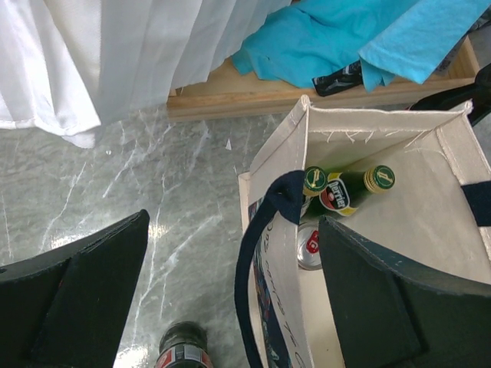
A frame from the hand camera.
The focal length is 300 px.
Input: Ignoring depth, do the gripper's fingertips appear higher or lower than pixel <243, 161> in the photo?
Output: lower
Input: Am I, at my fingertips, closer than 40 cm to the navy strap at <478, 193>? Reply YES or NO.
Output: YES
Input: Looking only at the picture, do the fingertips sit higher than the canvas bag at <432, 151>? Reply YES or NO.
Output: NO
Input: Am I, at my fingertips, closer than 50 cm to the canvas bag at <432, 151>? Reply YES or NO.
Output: YES
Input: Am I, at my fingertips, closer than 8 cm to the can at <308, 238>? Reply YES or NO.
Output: NO
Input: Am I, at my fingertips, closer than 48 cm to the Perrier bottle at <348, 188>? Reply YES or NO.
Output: YES
